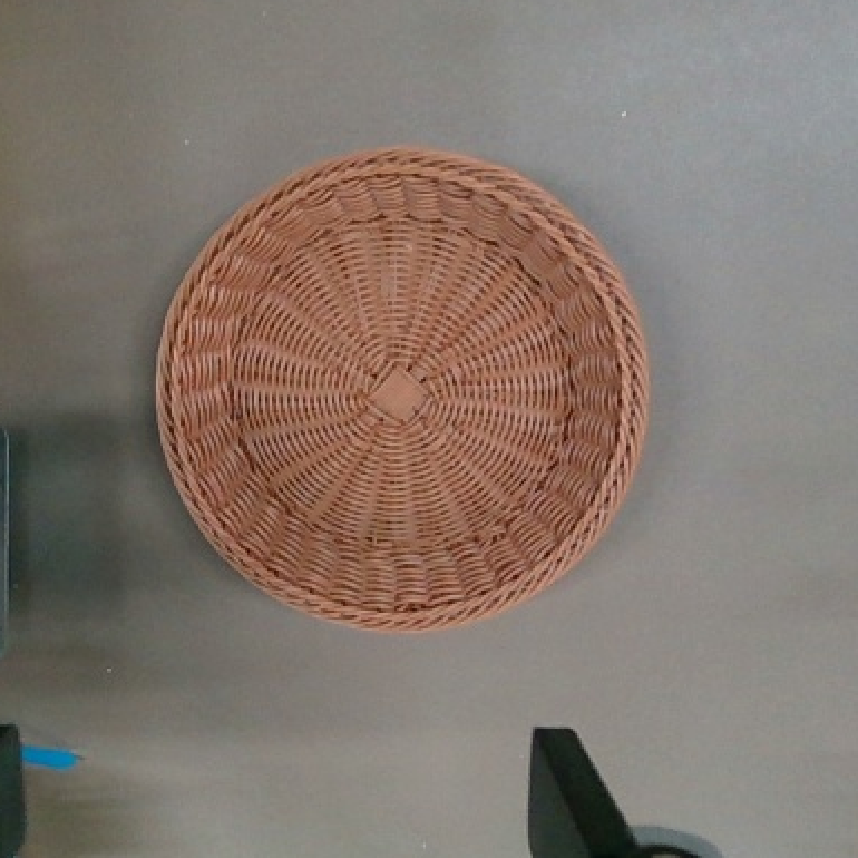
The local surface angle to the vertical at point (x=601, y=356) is 30°.
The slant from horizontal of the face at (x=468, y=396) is 1°.
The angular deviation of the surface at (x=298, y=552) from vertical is 37°.
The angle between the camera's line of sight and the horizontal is 77°.
